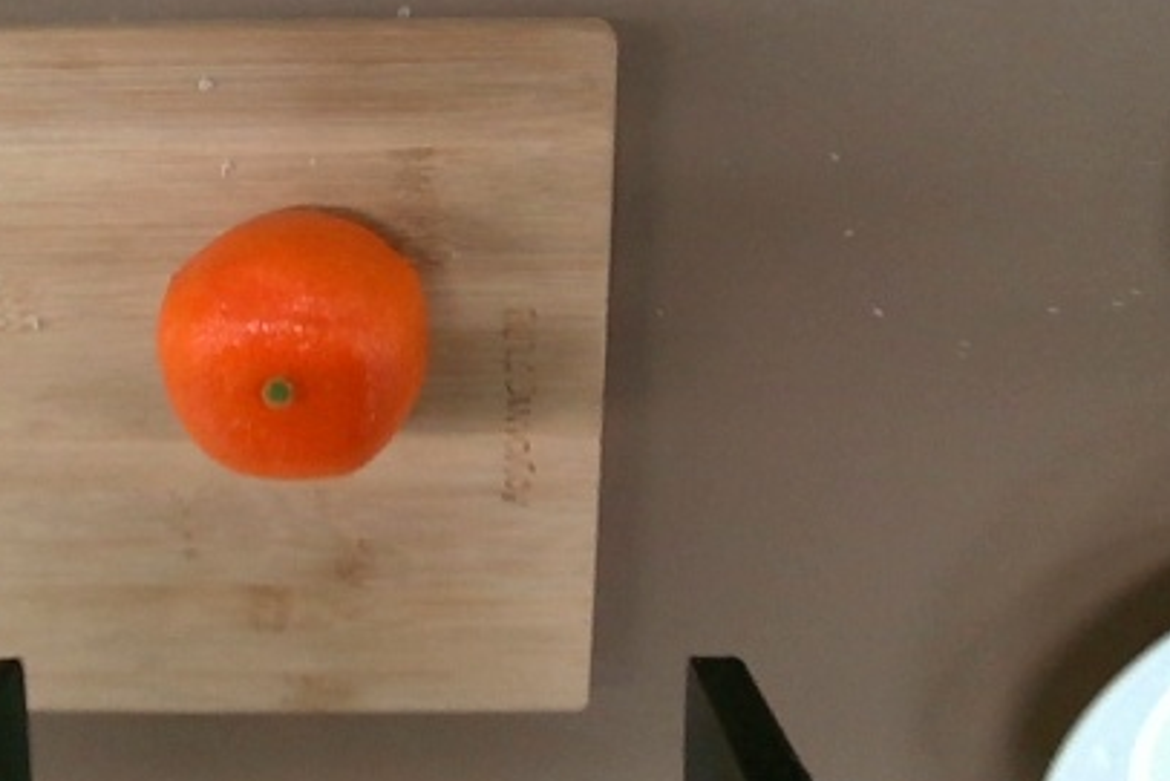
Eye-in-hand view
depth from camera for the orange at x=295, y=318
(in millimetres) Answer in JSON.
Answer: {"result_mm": 280}
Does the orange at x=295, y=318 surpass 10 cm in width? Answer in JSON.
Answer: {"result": false}
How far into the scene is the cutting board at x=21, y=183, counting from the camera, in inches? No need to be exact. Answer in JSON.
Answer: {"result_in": 13}
